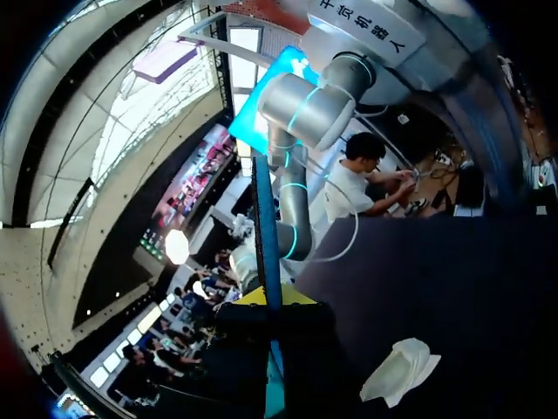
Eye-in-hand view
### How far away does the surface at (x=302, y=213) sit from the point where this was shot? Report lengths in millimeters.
The surface at (x=302, y=213) sits about 512 millimeters away.

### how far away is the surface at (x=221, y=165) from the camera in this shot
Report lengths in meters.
Depth: 6.511 meters.

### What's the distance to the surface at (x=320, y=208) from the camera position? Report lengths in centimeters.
Estimated at 164.7 centimeters.

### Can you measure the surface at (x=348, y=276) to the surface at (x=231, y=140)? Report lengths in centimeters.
My estimate is 684.3 centimeters.

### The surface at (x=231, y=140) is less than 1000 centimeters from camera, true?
Yep

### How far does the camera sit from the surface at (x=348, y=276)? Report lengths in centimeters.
That's 64.1 centimeters.

